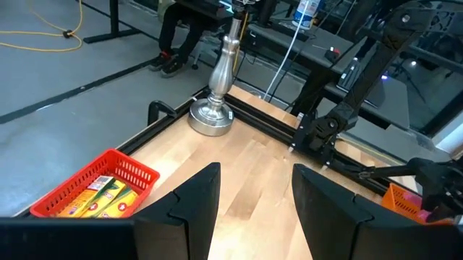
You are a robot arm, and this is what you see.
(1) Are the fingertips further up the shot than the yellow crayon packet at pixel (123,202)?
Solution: Yes.
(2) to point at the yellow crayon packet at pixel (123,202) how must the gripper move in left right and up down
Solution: Left: 205 millimetres / down: 200 millimetres.
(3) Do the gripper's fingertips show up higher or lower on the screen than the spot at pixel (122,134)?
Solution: Lower.
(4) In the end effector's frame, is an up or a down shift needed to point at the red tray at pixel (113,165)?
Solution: Down.
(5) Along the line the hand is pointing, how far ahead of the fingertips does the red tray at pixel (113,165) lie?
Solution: 306 millimetres.
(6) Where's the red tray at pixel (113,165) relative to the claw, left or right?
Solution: Left.
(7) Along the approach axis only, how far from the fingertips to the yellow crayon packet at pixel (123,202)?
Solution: 245 millimetres.
